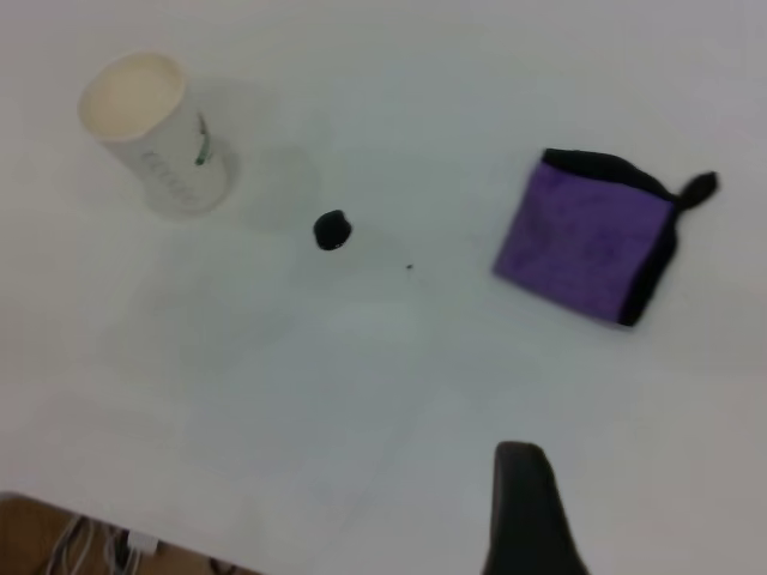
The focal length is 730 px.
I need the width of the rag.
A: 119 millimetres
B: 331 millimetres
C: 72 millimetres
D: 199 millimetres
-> A
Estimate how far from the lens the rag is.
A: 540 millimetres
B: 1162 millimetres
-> A
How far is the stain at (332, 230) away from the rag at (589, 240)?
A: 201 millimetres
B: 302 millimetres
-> A
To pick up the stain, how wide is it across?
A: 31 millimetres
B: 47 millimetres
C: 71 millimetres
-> A
